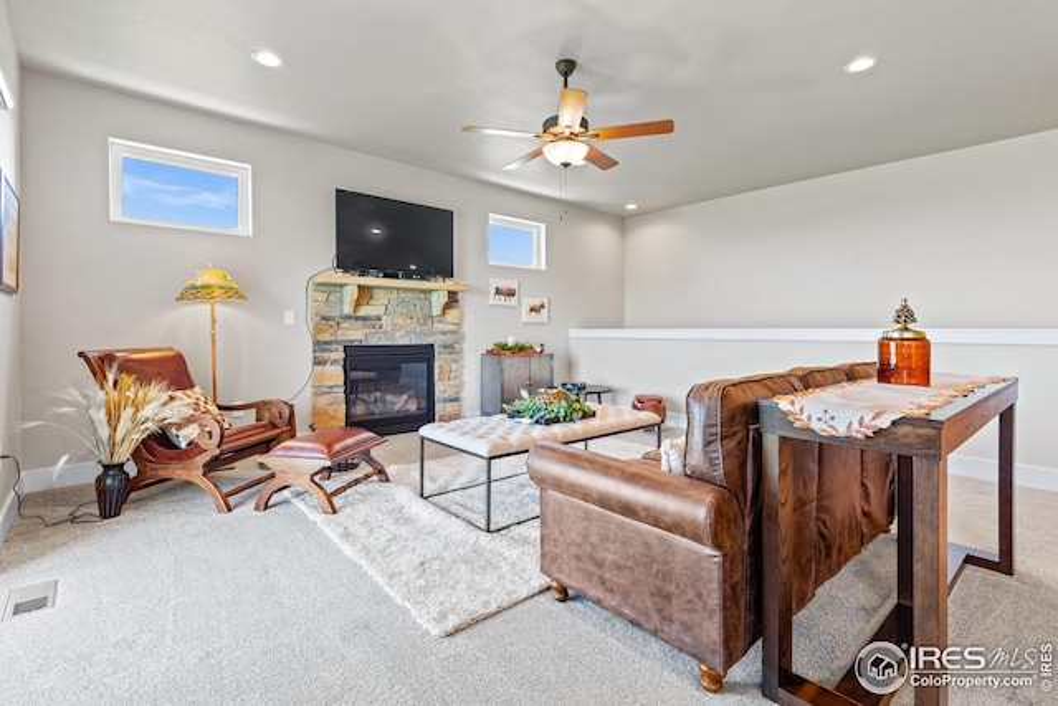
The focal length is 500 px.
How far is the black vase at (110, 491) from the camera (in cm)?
280.9
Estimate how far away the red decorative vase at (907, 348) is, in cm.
167.5
